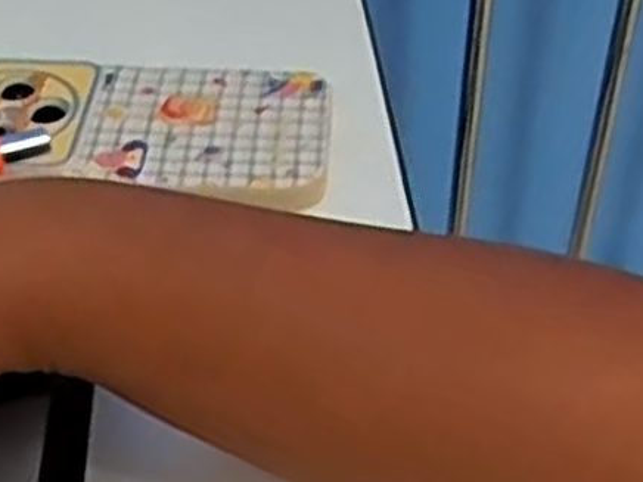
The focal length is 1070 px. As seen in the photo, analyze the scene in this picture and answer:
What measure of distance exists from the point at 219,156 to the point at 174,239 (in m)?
0.150

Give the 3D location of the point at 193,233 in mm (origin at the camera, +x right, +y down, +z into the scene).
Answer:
(-31, -2, 275)

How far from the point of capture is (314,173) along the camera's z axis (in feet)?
1.345

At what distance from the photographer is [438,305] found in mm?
285

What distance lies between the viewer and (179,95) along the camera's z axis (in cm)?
44.5

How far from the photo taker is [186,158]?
1.371 feet

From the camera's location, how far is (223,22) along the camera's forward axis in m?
0.663

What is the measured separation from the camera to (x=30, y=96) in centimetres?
43.8

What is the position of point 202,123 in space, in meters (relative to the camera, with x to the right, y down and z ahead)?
(-0.046, -0.047, 0.433)

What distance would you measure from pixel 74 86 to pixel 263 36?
23.7 centimetres

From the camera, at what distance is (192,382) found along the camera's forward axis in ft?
0.905

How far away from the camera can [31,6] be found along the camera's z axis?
2.229 feet

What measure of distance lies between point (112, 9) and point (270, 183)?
0.314 m

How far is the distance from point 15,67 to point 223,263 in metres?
0.218

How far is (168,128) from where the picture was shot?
16.94 inches

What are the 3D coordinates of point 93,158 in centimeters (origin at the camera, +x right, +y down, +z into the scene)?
(-8.5, -3.2, 41.7)
